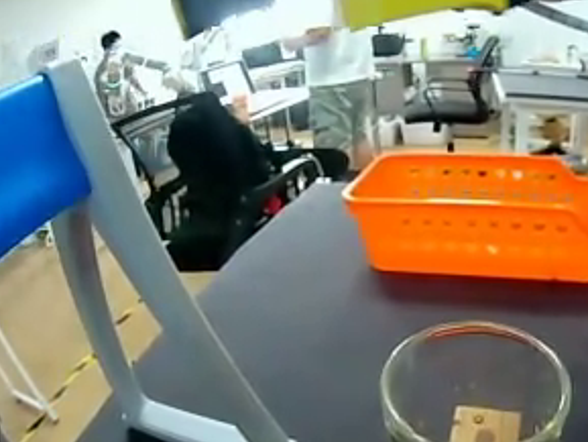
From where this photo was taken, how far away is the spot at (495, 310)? Estimated at 0.352 metres.
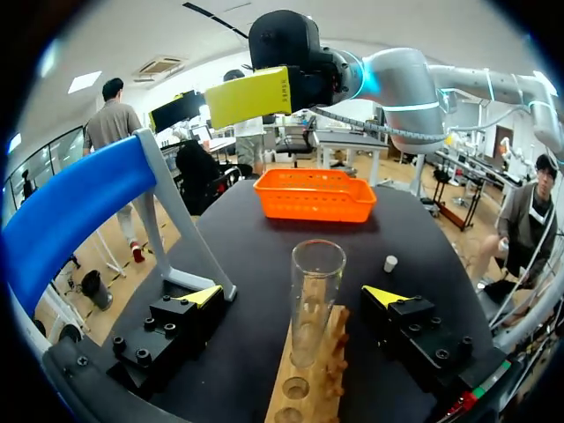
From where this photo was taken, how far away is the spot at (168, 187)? Estimated at 0.183 metres.
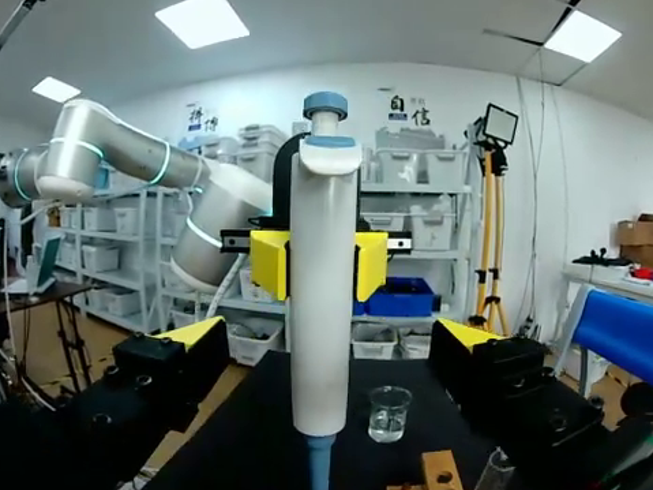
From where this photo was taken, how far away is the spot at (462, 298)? Estimated at 2.016 metres.
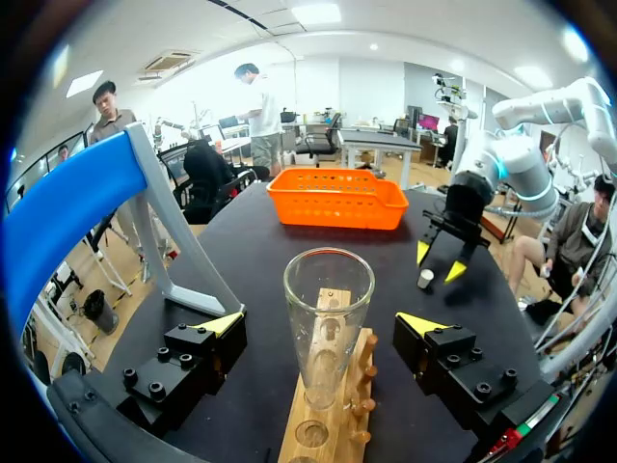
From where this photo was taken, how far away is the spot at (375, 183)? Estimated at 0.500 metres.
